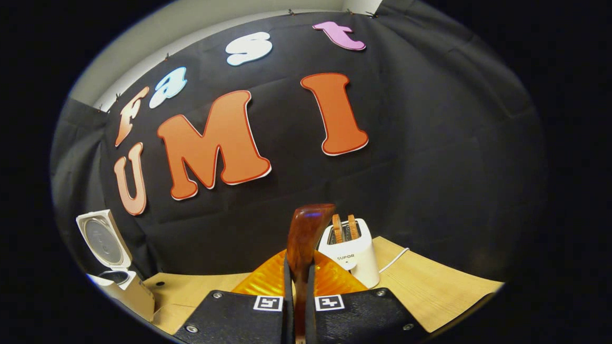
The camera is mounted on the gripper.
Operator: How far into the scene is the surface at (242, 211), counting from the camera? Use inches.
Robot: Approximately 17.3 inches
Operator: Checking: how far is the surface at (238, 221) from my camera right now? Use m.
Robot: Approximately 0.442 meters
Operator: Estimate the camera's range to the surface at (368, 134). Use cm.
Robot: Approximately 47.6 centimeters
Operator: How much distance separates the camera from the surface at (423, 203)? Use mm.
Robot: Approximately 442 millimeters
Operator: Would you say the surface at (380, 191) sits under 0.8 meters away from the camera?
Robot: Yes
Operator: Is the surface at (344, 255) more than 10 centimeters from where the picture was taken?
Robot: Yes
